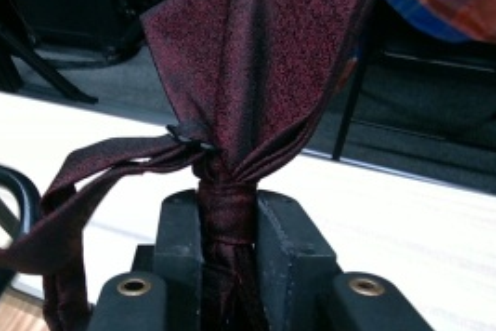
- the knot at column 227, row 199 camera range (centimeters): 10
